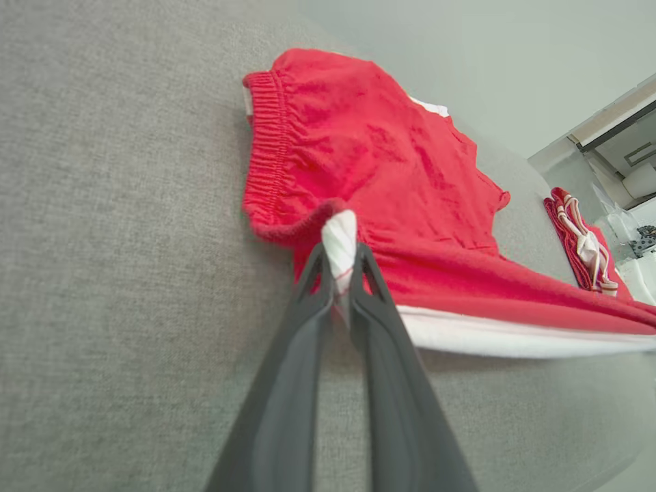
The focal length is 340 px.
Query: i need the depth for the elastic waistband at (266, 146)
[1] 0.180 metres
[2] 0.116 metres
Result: 1
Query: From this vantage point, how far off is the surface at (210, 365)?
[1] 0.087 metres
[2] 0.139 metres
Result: 2
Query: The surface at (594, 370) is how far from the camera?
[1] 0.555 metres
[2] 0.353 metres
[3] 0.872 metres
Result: 2
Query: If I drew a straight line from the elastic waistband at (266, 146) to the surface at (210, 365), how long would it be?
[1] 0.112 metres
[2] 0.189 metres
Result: 1
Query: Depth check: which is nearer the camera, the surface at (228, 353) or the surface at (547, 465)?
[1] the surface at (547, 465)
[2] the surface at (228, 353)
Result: 2
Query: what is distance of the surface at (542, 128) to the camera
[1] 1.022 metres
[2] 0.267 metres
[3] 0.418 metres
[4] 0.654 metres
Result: 1
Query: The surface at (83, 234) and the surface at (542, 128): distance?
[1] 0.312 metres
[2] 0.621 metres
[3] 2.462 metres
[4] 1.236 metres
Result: 4
